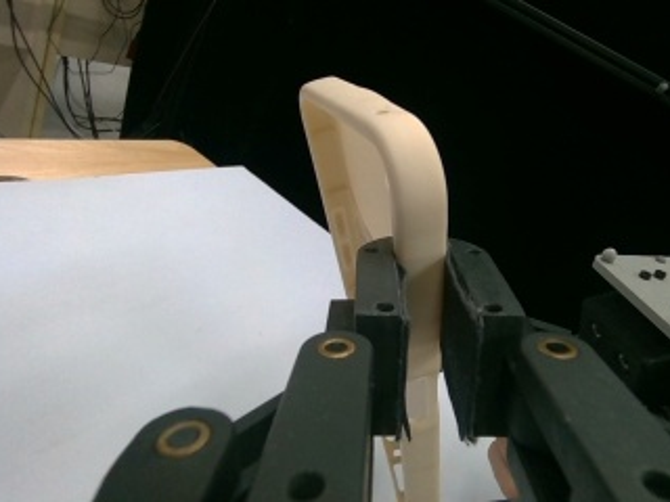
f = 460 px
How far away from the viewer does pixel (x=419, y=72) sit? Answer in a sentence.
I'd say 1154 mm.
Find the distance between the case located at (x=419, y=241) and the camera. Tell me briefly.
Around 99 mm.
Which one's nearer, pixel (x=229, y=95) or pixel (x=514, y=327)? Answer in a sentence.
Pixel (x=514, y=327) is in front.
